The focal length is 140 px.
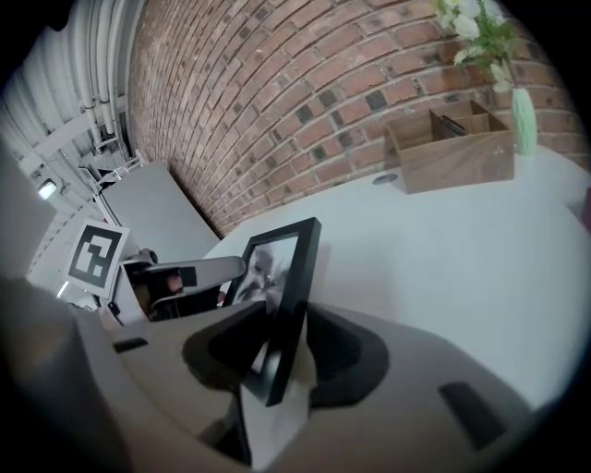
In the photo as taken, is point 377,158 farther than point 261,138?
No

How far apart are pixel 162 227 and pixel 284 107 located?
97.6cm

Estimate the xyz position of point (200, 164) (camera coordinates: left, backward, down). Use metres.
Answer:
(0.497, -0.654, -0.400)

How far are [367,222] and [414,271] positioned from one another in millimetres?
106

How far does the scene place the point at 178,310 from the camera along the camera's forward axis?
11.7 centimetres

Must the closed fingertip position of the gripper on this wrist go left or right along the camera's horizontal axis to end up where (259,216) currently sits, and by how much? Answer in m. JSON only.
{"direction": "left", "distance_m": 0.133}

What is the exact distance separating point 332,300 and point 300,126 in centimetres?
42.8

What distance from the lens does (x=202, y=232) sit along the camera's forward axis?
940 millimetres

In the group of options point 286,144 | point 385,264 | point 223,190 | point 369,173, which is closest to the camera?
point 385,264

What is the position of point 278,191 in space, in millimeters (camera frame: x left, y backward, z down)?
(44, -534, -176)

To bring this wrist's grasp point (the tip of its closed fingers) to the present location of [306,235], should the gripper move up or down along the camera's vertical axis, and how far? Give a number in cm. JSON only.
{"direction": "up", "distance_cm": 5.4}

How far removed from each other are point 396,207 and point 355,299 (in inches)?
6.05

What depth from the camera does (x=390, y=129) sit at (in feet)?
0.578

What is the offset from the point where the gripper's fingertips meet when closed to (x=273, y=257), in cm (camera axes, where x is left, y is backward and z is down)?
(0.8, -2.6, -3.3)

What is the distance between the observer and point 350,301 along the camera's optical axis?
0.115 meters

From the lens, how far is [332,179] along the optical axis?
1.303 ft

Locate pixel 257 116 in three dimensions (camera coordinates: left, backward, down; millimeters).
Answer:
(104, -361, -384)

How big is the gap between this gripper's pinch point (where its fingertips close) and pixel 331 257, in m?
0.097

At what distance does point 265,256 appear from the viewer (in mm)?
139

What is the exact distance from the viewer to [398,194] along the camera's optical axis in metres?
0.196

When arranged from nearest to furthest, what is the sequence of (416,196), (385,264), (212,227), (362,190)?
1. (385,264)
2. (416,196)
3. (362,190)
4. (212,227)

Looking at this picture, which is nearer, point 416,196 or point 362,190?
point 416,196

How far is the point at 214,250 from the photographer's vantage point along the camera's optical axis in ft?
1.941

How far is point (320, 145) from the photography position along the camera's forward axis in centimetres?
34.6

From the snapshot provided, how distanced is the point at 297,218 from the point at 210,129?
22.17 inches

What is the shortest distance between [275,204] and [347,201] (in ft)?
1.204

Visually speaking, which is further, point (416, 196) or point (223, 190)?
point (223, 190)
